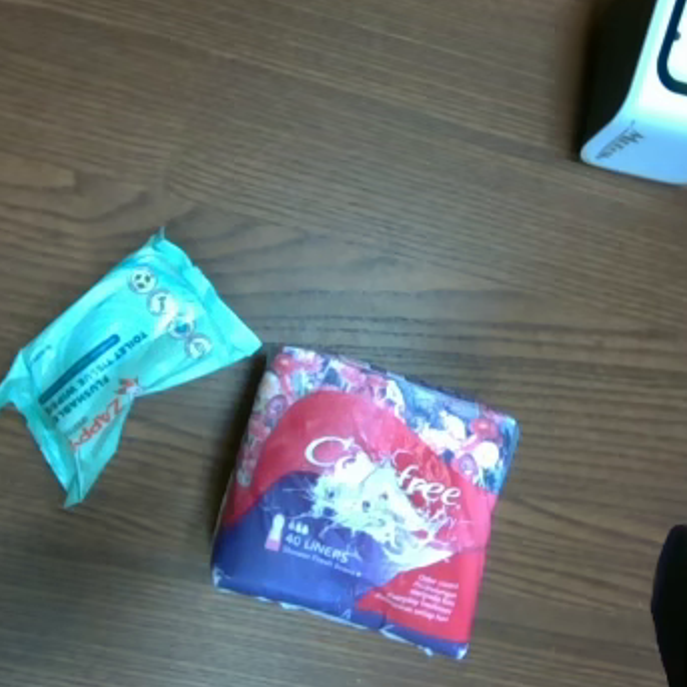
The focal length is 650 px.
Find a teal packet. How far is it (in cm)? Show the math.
Pixel: (149, 331)
Opposite edges: (35, 437), (212, 286)
Span in pixels = sqrt((212 - 35)**2 + (437 - 286)**2) = 233 px
Real span ~ 12.1 cm
Distance from the camera = focal length * real span / span in pixels = 650 * 12.1 / 233 = 33.8 cm
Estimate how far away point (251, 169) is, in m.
0.375
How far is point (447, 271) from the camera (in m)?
0.388
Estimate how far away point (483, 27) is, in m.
0.406
